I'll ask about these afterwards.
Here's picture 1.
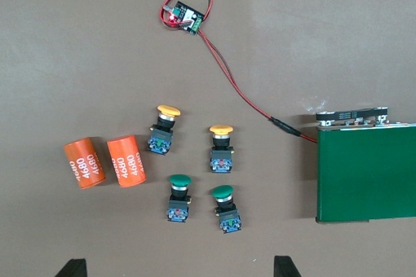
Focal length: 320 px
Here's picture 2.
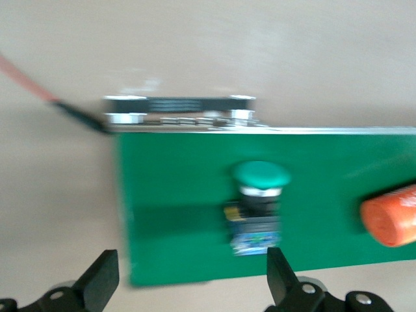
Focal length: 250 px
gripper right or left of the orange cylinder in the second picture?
left

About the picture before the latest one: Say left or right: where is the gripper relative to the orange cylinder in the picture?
right

